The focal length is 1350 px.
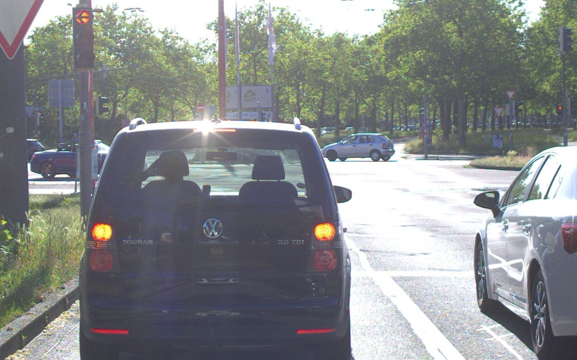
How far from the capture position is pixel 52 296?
11524 mm

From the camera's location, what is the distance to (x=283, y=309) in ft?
26.2

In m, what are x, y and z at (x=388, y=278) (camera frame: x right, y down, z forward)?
(1.09, 1.06, 14.73)

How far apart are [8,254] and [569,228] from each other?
556 centimetres

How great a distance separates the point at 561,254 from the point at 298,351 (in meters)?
1.80

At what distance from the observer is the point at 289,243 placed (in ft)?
26.1

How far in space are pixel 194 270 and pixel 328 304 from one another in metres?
0.83

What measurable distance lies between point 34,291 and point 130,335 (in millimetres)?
4163

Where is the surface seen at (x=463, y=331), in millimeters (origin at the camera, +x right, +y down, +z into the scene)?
(1387, 1188, 10718)

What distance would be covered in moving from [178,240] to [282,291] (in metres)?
0.69

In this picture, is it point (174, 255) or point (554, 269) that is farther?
point (554, 269)

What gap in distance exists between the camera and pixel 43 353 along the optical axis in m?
9.48

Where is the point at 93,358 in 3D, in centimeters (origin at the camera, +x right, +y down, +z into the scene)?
(-120, 109, 829)

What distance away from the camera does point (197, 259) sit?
8.03 metres

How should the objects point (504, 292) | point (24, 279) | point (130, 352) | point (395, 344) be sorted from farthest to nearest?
1. point (24, 279)
2. point (504, 292)
3. point (395, 344)
4. point (130, 352)

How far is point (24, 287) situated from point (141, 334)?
434 centimetres

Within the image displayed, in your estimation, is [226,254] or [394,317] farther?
[394,317]

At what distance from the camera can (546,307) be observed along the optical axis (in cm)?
936

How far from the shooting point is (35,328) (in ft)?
32.4

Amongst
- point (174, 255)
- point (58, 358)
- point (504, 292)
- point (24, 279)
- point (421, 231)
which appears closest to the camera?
point (174, 255)

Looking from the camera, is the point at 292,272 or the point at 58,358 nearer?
the point at 292,272

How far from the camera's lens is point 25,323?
1011 centimetres

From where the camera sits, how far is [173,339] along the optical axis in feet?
25.9
